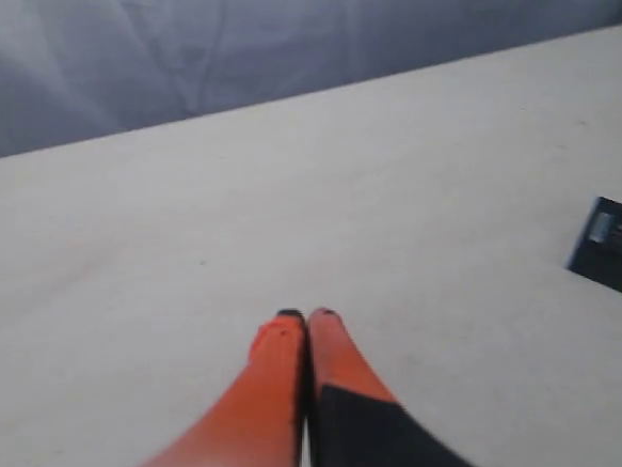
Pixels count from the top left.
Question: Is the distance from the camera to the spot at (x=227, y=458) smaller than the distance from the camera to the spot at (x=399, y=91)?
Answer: yes

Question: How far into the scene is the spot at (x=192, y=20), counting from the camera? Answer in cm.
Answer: 67.7

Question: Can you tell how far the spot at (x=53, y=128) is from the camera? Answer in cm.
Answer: 71.1

